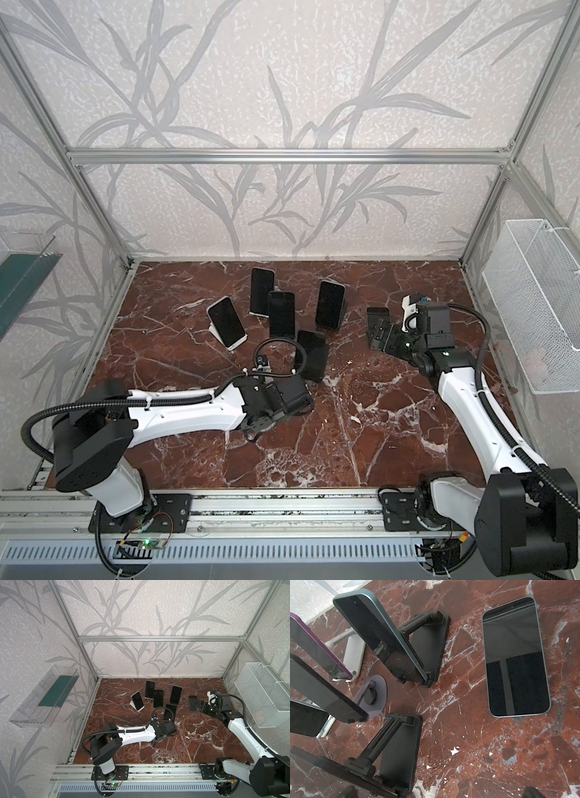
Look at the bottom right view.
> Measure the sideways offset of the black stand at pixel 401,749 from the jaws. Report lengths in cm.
Left by 5.7 centimeters.
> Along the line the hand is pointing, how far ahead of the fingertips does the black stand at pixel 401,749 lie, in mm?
About 168 millimeters.
